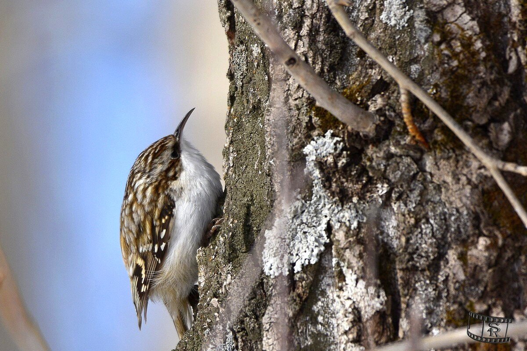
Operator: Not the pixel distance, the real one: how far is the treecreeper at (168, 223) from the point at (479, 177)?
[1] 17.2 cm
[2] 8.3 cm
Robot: [1] 17.2 cm
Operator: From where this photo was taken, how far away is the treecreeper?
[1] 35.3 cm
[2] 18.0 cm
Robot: [1] 35.3 cm
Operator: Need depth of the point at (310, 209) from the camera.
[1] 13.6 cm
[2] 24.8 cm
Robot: [2] 24.8 cm
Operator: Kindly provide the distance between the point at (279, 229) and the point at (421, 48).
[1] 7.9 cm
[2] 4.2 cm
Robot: [1] 7.9 cm
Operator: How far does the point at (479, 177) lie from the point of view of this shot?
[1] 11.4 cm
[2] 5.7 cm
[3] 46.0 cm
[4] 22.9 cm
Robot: [4] 22.9 cm
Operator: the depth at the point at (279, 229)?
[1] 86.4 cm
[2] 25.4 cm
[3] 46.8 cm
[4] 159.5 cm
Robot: [2] 25.4 cm
